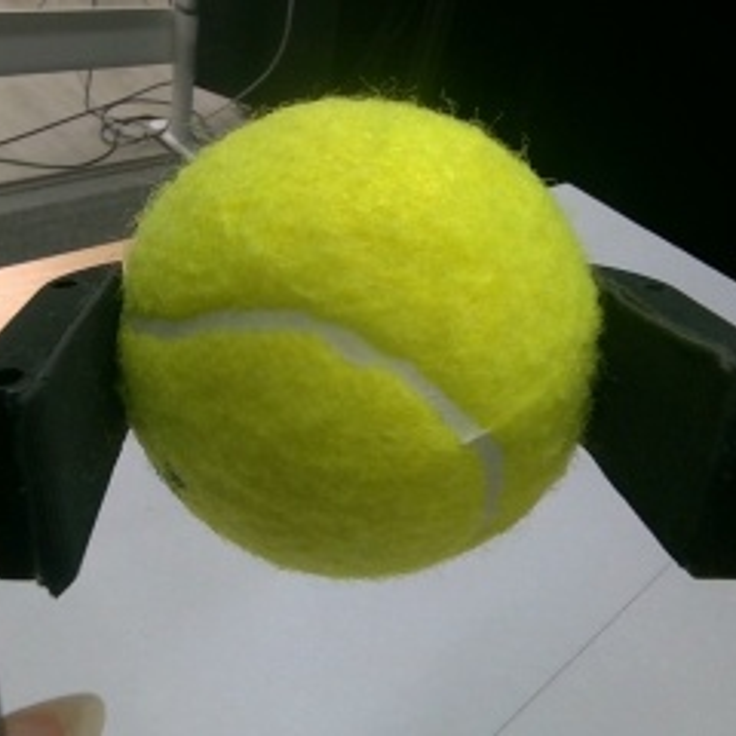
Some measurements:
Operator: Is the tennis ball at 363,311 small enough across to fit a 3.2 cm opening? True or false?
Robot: false
